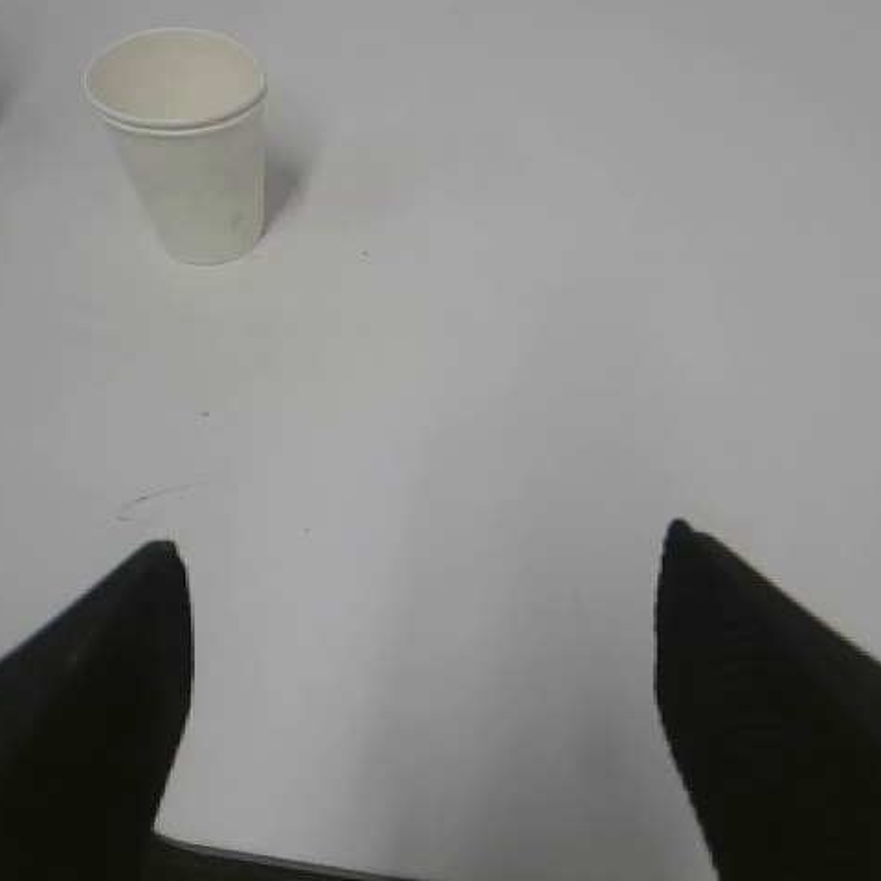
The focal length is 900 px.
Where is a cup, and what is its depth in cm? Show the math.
Location: (189, 149)
Edge pixels: (129, 174), (265, 105)
Size in the image = sqrt((265 - 129)^2 + (174 - 105)^2) = 153 px
Actual size ≈ 6.7 cm
Distance = focal length * actual size / size in the image = 900 * 6.7 / 153 = 39.4 cm
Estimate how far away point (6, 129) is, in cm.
50.7
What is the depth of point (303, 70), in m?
0.55
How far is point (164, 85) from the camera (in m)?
0.42
